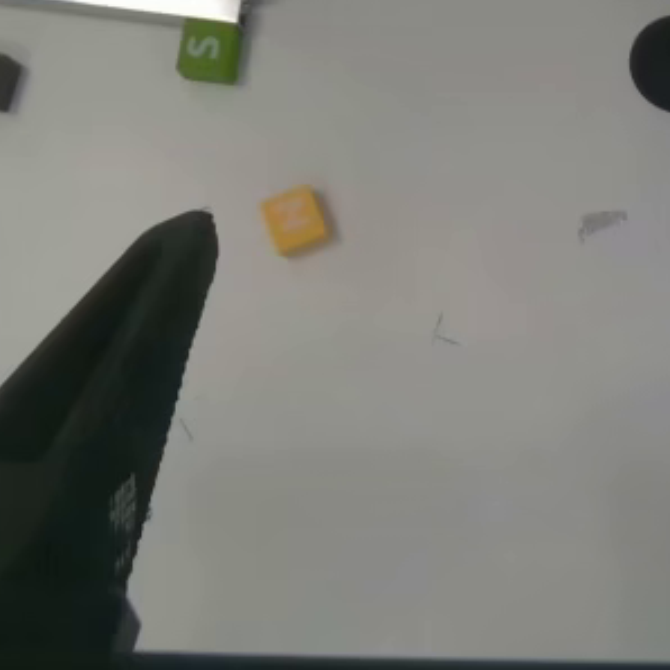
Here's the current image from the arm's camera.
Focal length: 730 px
<question>For a two-finger grasp, how wide is the green block? Round it. Say it as you would aloud.</question>
<answer>three centimetres</answer>
